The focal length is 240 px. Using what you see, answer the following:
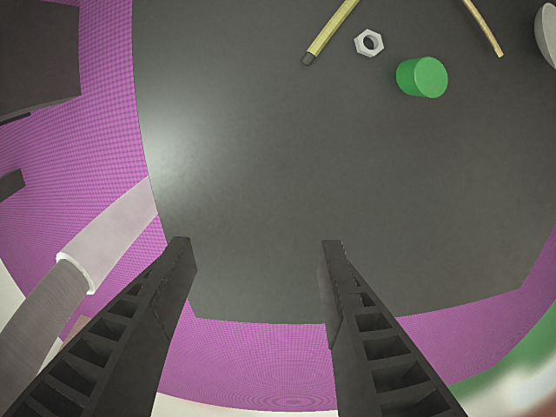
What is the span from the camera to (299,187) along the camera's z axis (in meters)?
0.207

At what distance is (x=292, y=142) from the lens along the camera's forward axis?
18.9 centimetres

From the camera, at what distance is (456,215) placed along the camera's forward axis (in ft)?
0.700

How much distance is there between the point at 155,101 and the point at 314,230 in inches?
7.52

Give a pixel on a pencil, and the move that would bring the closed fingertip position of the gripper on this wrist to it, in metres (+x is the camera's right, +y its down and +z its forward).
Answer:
(327, 31), offset (0.046, -0.151, 0.040)

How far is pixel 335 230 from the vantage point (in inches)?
8.96

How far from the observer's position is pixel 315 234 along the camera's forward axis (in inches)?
9.07

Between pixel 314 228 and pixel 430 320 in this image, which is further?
pixel 430 320

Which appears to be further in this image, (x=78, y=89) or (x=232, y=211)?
(x=78, y=89)

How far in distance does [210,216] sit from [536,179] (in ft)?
1.389

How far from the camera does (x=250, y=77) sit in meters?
0.164

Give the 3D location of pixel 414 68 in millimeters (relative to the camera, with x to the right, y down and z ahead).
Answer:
(95, -97, 125)

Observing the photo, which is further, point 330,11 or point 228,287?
point 228,287

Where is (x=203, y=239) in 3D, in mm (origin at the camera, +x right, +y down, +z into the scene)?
(-78, 33, 240)

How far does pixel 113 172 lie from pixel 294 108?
4.131 feet

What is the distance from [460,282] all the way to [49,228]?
239.3 cm

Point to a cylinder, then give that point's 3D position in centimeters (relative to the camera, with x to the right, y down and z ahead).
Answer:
(422,77), at (10.1, -9.2, 12.6)

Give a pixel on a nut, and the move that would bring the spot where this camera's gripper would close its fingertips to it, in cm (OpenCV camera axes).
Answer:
(373, 38), offset (8.3, -15.1, 4.1)

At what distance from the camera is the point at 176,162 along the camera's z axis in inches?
7.89

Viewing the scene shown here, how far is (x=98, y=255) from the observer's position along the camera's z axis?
0.297m
